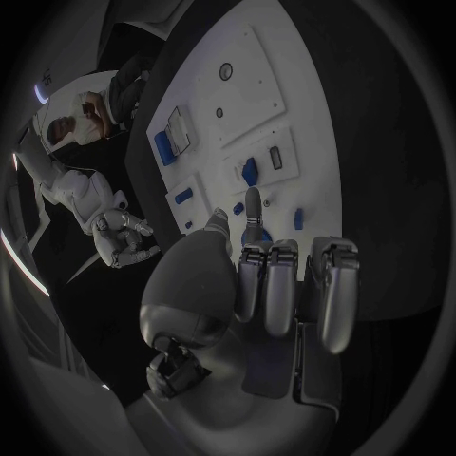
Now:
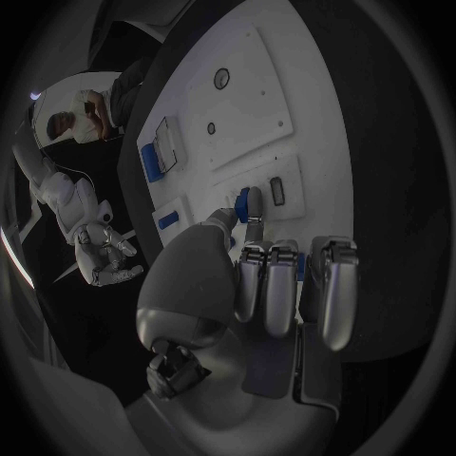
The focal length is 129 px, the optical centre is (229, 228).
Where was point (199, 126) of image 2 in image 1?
[208, 112]
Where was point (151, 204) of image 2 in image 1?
[164, 187]
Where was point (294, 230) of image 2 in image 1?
[292, 189]
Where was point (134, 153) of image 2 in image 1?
[143, 144]
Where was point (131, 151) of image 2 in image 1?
[140, 142]
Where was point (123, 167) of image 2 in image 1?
[131, 159]
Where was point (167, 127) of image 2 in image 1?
[179, 115]
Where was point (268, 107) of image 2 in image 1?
[264, 93]
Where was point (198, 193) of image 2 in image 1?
[209, 169]
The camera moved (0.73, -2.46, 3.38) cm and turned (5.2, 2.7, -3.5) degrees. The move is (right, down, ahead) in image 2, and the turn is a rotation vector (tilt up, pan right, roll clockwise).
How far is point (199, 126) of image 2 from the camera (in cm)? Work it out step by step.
In image 1: (208, 112)
Lens distortion: too large to triangulate
Depth by eye ≈ 14.8 cm
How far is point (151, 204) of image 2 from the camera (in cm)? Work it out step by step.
In image 1: (164, 187)
Lens distortion: too large to triangulate
Depth by eye ≈ 31.5 cm
